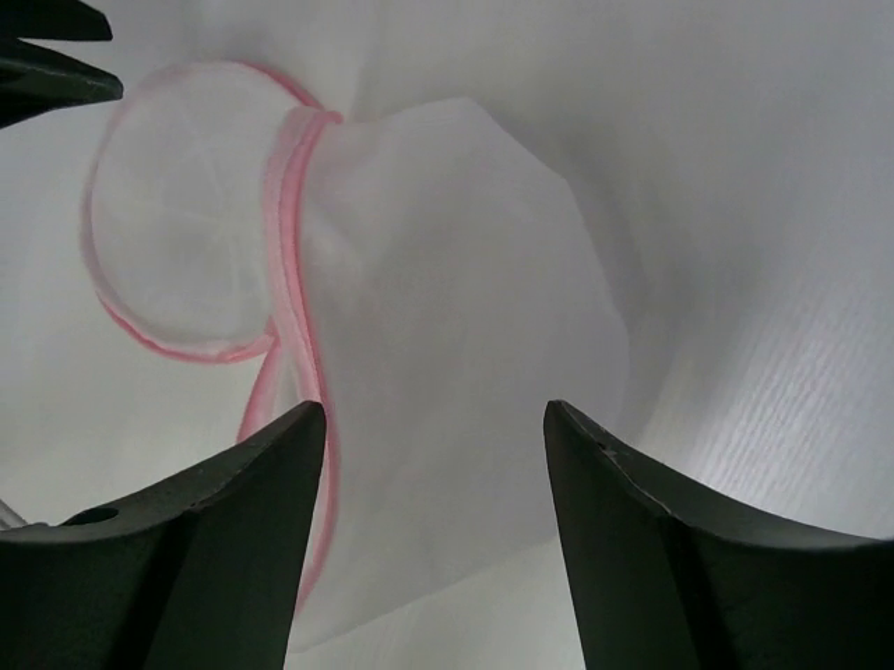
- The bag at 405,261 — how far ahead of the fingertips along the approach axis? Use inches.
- 4.3 inches
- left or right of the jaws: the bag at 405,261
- Left
